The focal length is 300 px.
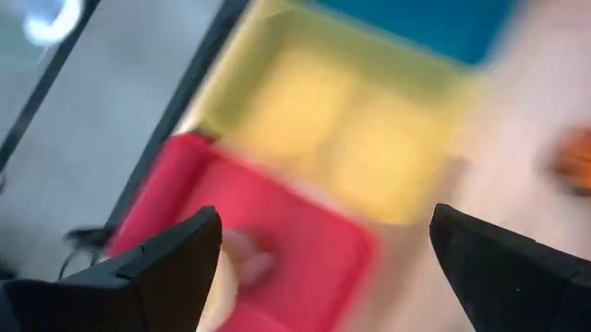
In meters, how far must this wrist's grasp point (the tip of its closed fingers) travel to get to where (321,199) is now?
0.119

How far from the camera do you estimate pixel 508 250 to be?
7.0 cm

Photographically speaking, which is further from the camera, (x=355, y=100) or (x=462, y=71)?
(x=355, y=100)

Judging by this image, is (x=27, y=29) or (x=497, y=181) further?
(x=27, y=29)

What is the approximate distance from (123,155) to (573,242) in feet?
4.988

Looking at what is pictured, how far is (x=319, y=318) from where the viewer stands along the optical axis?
273mm

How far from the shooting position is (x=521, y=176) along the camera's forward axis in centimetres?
26.5

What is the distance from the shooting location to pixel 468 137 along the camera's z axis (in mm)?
277

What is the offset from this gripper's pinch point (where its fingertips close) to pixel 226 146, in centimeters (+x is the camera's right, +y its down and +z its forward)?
(-7.1, -3.8, 14.4)

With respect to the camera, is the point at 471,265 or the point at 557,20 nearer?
the point at 471,265

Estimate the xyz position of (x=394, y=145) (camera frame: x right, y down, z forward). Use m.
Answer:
(0.093, -0.022, 0.288)

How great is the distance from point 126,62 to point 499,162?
1.619m

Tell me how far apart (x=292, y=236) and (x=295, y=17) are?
0.201m

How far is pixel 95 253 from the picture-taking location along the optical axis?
0.890ft

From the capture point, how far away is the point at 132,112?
138.1 centimetres

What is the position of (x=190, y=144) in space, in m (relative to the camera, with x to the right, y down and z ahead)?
(-0.092, -0.021, 0.257)

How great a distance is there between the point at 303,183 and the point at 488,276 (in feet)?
0.536

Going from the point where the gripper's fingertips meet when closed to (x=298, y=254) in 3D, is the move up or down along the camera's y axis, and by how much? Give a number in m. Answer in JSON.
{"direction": "down", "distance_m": 0.062}

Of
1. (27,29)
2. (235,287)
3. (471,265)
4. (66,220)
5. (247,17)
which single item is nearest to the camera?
(471,265)

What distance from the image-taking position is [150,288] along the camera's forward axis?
63mm

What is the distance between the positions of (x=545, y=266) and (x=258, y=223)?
251 millimetres

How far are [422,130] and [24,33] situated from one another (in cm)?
213.6

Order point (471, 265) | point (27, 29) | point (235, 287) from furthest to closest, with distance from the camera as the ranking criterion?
point (27, 29) → point (235, 287) → point (471, 265)

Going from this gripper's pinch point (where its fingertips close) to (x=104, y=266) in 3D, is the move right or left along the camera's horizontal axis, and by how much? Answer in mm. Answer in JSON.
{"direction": "left", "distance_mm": 51}

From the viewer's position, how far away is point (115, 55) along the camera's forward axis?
4.736 ft

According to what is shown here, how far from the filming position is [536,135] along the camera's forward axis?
0.268m

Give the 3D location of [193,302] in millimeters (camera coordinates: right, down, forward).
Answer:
(-29, 37, 82)
